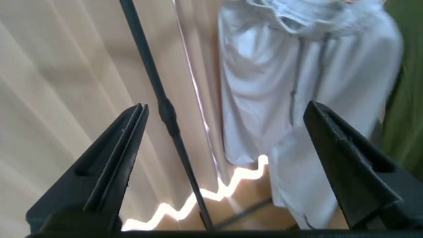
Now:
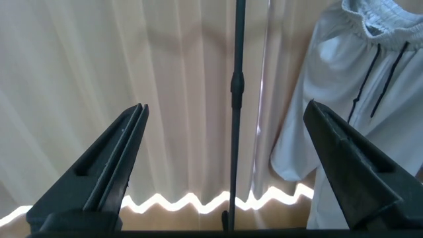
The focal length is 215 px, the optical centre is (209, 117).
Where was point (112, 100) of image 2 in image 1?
[30, 155]
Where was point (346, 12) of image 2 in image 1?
[252, 5]
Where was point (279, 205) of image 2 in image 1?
[249, 183]
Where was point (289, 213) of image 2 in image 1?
[258, 187]
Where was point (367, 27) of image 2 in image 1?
[280, 19]
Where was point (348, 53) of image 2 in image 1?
[268, 44]
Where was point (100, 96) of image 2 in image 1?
[13, 156]
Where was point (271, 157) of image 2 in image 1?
[227, 148]
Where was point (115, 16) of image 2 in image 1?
out of view
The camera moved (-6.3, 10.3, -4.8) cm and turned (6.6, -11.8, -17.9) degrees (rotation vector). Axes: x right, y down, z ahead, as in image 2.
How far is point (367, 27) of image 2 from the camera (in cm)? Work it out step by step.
Match in image 1: (280, 19)
Lens distortion: small
Without the rotation = (280, 19) rotated by (-6.6, 11.8, 17.9) degrees = (355, 73)
Parallax in y = 73 - 27 = 46 px
Pixels from centre = 73 - 117 = -44 px
Depth = (focal length × move down - pixels from centre × move ahead) / parallax = (215 × 10.3 - (-44) × (-4.8)) / 46 = (2214.5 - 211.2) / 46 = 2003.3 / 46 = 43.5 cm
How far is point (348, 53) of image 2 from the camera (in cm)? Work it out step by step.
Match in image 1: (268, 44)
Lens distortion: small
Without the rotation = (268, 44) rotated by (-6.6, 11.8, 17.9) degrees = (334, 95)
Parallax in y = 95 - 53 = 42 px
Pixels from centre = 95 - 117 = -22 px
Depth = (focal length × move down - pixels from centre × move ahead) / parallax = (215 × 10.3 - (-22) × (-4.8)) / 42 = (2214.5 - 105.6) / 42 = 2108.9 / 42 = 50.2 cm
